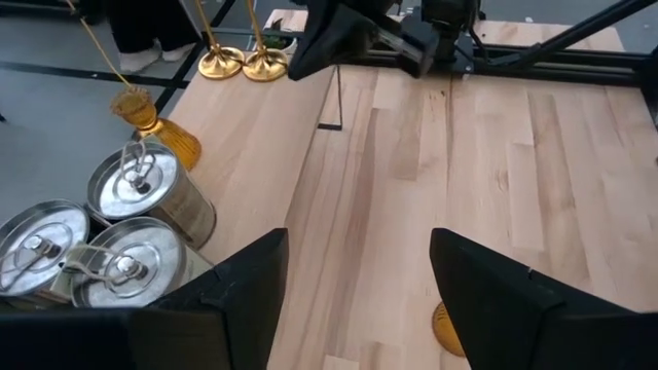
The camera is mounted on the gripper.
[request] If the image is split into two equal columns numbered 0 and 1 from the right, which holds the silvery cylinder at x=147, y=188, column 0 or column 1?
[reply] column 1
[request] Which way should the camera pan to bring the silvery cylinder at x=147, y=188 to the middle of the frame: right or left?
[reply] left
